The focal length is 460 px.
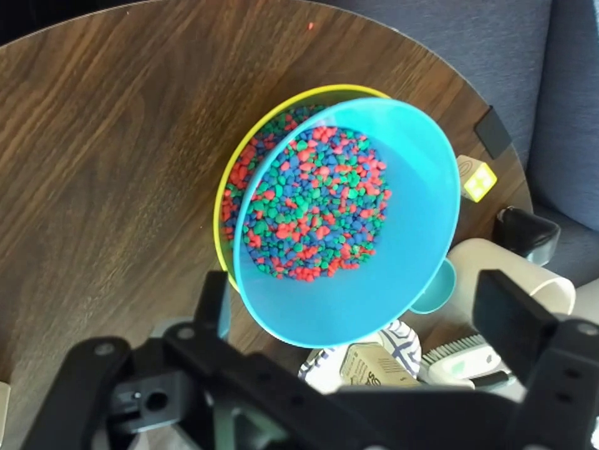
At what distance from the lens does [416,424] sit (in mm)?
87

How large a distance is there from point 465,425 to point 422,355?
18.56 inches

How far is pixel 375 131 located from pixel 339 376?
25.4cm

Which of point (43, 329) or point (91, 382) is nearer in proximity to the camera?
point (91, 382)

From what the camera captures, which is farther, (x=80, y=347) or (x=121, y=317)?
(x=121, y=317)

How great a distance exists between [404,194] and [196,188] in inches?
6.40

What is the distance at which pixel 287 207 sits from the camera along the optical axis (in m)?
0.337

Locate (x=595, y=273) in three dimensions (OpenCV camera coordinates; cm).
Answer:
(49.1, 8.1, 79.9)

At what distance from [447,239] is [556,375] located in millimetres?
268

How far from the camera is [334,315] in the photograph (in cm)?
36.3

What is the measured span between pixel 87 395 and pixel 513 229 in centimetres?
48.4

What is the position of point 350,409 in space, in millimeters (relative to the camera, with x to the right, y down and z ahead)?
(9, 34, 85)

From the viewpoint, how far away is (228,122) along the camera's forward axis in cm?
34.0

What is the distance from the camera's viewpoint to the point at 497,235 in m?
0.513

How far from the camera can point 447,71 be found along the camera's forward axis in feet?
1.341

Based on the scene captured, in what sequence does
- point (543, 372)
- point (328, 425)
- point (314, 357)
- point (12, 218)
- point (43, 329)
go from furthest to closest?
point (314, 357) → point (43, 329) → point (12, 218) → point (543, 372) → point (328, 425)

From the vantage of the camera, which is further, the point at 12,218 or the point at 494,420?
the point at 12,218

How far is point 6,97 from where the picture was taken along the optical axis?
27.1 cm

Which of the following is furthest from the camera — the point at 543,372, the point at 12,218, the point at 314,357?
the point at 314,357

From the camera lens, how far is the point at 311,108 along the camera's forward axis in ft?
0.973

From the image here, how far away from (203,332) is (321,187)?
24.3 cm

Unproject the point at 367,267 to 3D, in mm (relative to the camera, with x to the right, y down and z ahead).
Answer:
(56, 36, 389)

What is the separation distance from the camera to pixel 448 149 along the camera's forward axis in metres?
0.317
